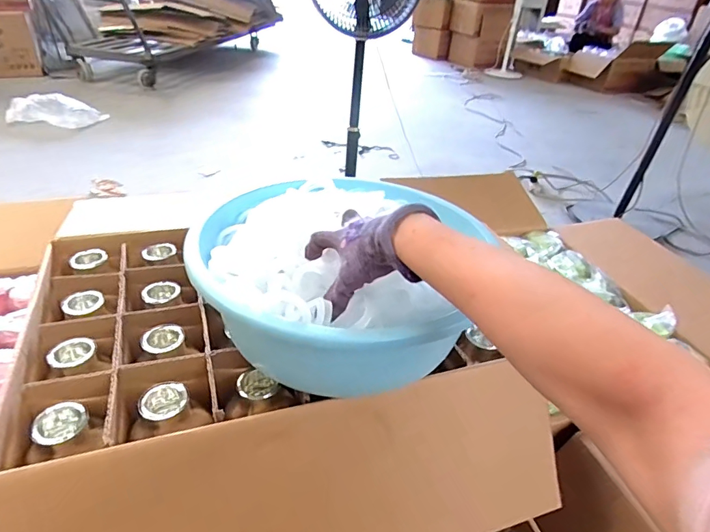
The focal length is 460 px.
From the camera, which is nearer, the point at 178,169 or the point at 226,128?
the point at 178,169

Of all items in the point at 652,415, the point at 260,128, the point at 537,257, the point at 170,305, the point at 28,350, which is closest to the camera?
the point at 652,415

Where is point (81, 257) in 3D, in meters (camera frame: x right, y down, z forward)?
(-0.417, -0.013, 0.698)

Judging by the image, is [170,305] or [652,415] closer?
[652,415]

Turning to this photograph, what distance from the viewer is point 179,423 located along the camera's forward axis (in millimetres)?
502

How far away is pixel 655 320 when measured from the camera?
945 mm

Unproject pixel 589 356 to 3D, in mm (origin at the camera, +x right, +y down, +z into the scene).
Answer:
(140, 54, 273)

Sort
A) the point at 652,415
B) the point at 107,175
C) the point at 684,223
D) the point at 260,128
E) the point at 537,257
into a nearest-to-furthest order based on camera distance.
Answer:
the point at 652,415
the point at 537,257
the point at 684,223
the point at 107,175
the point at 260,128

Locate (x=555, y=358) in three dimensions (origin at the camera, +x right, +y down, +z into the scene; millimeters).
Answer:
(127, 58, 290)

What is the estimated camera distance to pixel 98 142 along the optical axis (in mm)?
2427

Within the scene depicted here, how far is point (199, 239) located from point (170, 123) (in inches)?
97.39

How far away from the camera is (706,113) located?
1.659 m

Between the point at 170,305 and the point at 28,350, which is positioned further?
the point at 170,305

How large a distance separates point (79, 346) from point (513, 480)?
22.42 inches

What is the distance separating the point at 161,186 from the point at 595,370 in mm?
2025

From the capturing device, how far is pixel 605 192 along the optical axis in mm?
2128

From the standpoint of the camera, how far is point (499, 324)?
32.1 centimetres

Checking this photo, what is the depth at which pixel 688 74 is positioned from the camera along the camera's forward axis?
4.990 feet

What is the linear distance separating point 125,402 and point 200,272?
0.646 feet

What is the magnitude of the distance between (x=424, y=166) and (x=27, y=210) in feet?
5.749

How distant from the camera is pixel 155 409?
19.40 inches

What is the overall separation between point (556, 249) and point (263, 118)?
1918mm

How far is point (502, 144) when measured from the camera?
8.498 feet
